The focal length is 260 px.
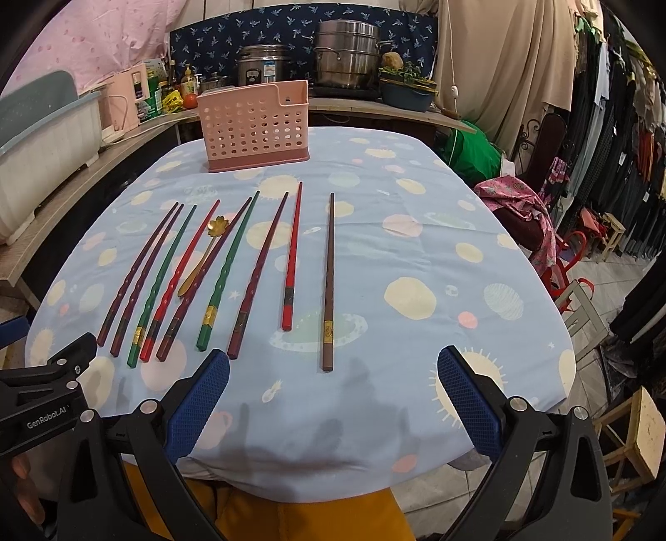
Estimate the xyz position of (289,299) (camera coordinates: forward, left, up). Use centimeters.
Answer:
(21.2, 3.8, -1.7)

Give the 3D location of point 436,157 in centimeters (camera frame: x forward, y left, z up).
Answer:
(50.3, -22.8, 27.6)

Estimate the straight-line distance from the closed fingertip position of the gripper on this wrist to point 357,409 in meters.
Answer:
0.059

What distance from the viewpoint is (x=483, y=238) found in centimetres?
29.2

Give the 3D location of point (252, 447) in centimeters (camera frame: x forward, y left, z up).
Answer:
(13.4, 5.3, -10.8)

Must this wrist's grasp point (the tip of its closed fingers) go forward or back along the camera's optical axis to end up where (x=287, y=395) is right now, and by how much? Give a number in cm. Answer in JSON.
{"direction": "forward", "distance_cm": 3.2}

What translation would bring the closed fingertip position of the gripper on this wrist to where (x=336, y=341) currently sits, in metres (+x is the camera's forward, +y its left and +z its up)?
(0.063, 0.000, -0.010)

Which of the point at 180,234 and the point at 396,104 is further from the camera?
the point at 396,104

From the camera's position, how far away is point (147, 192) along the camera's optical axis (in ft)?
1.165

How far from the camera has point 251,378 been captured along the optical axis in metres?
0.168

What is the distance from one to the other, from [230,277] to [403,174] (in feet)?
1.048

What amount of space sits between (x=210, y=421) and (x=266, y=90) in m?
0.428

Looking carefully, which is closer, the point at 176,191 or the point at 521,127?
the point at 176,191

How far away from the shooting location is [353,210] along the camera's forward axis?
31.2 centimetres

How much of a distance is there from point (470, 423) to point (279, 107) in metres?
0.445

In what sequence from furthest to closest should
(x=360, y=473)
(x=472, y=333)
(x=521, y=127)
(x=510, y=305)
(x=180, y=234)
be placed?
(x=521, y=127)
(x=180, y=234)
(x=510, y=305)
(x=472, y=333)
(x=360, y=473)

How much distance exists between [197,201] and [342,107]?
0.656m

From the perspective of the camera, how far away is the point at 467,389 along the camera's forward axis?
3.24 inches

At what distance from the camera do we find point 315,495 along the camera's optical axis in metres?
0.120

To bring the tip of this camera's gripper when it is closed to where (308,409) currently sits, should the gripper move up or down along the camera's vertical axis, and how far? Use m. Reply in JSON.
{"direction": "down", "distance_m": 0.050}

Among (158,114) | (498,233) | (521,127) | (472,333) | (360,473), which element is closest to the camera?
(360,473)

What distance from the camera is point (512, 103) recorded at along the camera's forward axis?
0.900 meters

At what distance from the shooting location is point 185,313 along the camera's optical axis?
19.9 centimetres

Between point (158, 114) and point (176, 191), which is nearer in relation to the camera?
point (176, 191)

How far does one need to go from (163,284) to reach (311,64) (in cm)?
139.8

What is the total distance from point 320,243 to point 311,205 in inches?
2.96

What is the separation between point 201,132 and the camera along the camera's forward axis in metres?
0.809
